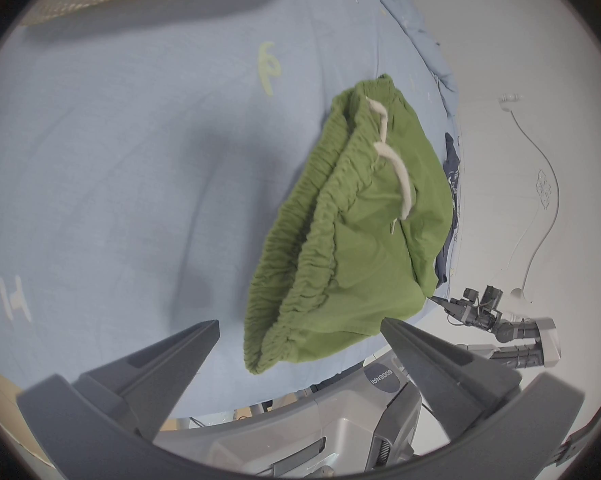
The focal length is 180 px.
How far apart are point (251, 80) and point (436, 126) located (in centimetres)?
63.4

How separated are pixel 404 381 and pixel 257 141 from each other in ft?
1.39

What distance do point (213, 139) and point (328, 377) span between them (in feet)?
0.92

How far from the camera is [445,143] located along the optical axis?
0.52 m

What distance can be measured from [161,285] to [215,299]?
3.3 centimetres

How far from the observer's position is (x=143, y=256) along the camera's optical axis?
73 mm

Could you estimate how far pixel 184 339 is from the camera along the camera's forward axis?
6.2cm

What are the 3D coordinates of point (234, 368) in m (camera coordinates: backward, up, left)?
(-0.114, -0.101, 0.052)

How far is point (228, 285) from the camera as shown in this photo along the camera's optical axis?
10.4 centimetres

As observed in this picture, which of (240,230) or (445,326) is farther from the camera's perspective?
(445,326)

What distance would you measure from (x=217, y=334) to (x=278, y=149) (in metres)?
0.12

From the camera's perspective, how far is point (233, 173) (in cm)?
9.8

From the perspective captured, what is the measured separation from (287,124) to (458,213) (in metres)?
1.15

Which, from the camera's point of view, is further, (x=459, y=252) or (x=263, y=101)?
(x=459, y=252)

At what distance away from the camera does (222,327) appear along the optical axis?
0.10 m

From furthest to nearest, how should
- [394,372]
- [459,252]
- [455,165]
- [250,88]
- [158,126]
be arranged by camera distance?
[459,252]
[455,165]
[394,372]
[250,88]
[158,126]

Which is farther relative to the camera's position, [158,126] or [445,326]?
[445,326]

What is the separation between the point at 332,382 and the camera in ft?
0.77

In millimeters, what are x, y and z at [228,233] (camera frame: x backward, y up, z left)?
(-101, 4, 43)

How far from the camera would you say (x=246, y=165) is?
10.2 cm

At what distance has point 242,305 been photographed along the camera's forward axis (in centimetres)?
11.1

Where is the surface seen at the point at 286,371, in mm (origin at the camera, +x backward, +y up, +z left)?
(-148, -128, 14)

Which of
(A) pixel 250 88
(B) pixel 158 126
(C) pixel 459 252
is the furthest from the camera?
(C) pixel 459 252
